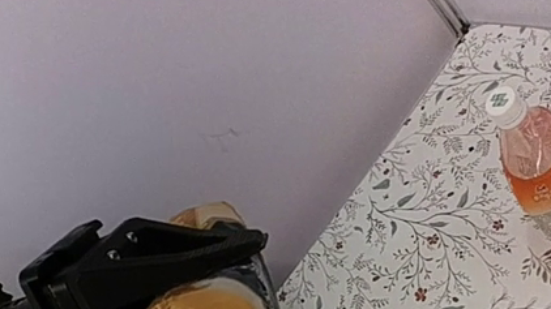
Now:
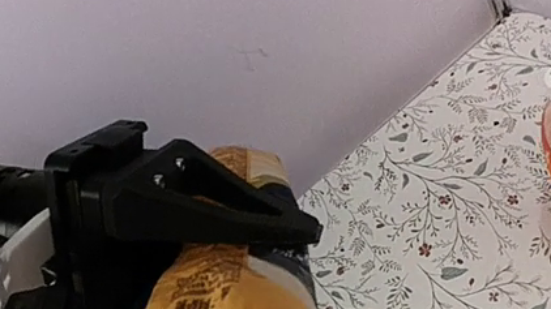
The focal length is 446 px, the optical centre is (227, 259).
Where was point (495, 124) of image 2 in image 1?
[470, 150]
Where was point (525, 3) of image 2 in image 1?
[480, 15]
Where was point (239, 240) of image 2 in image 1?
moved
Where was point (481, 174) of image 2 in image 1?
[463, 205]
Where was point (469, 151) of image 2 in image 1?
[449, 185]
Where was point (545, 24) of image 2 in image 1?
[502, 32]
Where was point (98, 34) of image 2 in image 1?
[75, 148]
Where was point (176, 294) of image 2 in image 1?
moved
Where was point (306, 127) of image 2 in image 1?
[292, 193]
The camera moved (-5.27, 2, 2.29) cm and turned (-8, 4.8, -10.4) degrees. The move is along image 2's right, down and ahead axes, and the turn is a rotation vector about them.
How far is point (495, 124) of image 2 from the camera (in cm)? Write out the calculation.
Same point in image 1: (470, 150)
Lens distortion: too large to triangulate
Depth ≈ 51.3 cm
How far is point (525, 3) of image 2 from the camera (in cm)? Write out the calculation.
Same point in image 1: (480, 15)
Lens distortion: too large to triangulate
Depth ≈ 56.6 cm
